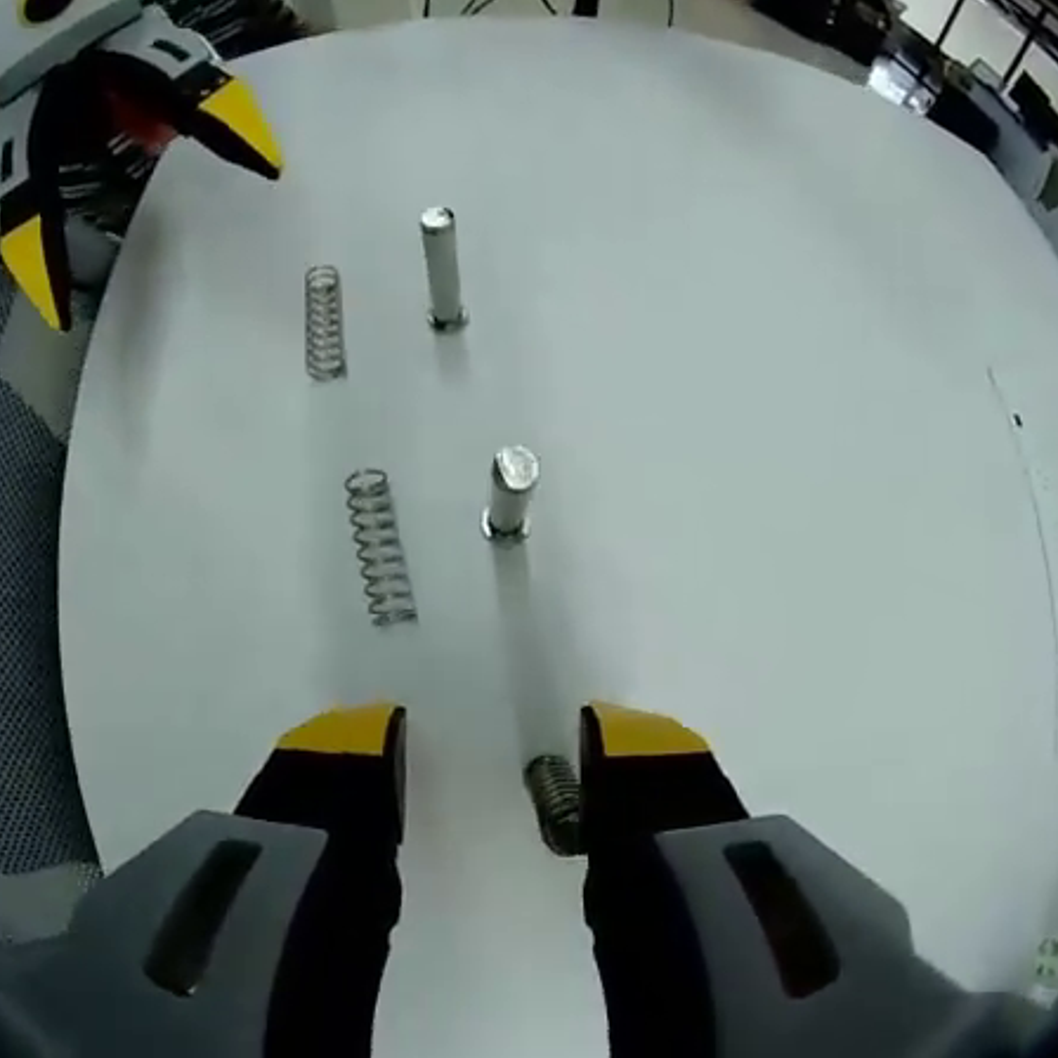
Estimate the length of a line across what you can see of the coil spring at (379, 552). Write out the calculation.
Actual size ≈ 5.6 cm
Endpoints: (363, 471), (394, 621)
Apparent size = sqrt((394 - 363)^2 + (621 - 471)^2) = 153 px
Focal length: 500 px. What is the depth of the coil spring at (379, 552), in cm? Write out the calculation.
Depth = focal length * actual size / apparent size = 500 * 5.6 / 153 = 18.3 cm
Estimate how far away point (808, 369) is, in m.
0.198
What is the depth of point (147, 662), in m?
0.161
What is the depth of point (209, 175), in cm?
25.0
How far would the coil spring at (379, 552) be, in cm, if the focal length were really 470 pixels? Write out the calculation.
Depth = focal length * actual size / apparent size = 470 * 5.6 / 153 = 17.2 cm
